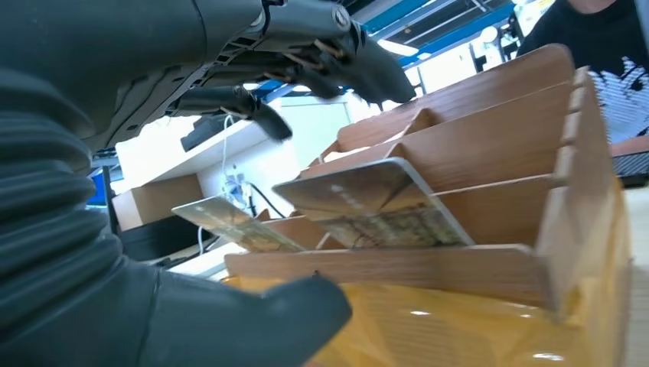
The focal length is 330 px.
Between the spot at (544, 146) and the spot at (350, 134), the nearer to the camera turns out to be the spot at (544, 146).
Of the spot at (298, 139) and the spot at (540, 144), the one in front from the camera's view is the spot at (540, 144).
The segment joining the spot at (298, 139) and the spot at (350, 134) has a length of 27.1 centimetres.
